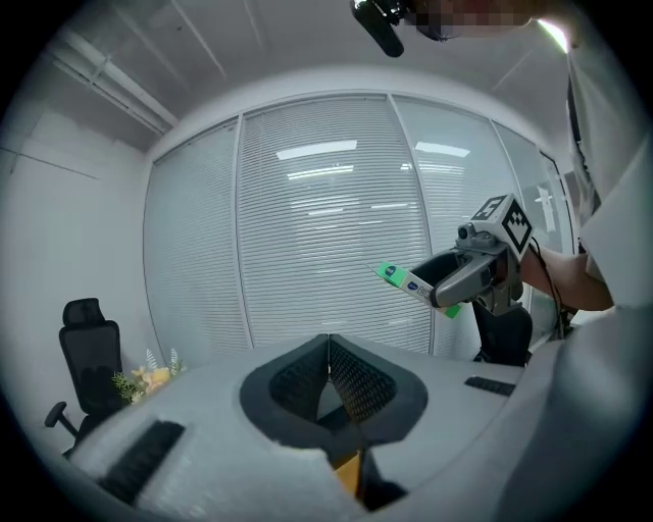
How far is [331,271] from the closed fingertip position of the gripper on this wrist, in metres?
0.683

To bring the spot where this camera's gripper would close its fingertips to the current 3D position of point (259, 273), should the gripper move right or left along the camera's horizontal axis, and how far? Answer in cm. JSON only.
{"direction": "left", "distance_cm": 38.3}

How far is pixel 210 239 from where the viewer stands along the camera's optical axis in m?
0.836

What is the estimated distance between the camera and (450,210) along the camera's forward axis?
73.2 centimetres

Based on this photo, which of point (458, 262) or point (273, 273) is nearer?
point (458, 262)

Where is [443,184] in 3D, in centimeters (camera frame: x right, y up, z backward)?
(69.4, 45.4, -73.3)

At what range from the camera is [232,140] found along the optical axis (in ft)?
2.714

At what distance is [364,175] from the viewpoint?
2.537 ft

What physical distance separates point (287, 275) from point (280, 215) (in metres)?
0.333

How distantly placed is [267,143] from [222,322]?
3.899ft

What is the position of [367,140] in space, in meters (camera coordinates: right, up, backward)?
(0.246, 0.719, -0.768)

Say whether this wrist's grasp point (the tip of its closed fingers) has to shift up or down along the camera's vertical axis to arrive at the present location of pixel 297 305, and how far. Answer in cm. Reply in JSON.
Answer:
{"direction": "down", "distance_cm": 19.2}

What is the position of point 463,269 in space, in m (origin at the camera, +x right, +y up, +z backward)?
(0.153, -0.011, -0.139)

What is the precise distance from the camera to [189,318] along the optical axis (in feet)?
2.820

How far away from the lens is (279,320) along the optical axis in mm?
817

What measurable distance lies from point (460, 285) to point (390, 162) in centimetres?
88.9

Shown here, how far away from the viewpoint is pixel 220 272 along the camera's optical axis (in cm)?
83.0

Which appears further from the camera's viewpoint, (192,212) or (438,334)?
(192,212)

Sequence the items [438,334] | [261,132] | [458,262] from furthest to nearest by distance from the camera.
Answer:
1. [261,132]
2. [438,334]
3. [458,262]

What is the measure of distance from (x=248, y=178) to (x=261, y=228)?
0.344m

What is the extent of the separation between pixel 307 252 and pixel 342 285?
0.252 metres

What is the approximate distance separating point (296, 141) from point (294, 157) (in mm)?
126

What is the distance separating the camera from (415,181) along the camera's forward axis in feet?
2.454

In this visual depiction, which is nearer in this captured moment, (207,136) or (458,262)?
(458,262)

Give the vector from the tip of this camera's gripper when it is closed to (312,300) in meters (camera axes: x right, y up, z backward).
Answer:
(-0.082, -0.161, -0.691)

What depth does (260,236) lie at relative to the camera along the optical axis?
0.819 meters

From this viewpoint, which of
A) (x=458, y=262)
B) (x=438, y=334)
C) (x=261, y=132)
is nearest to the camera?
(x=458, y=262)
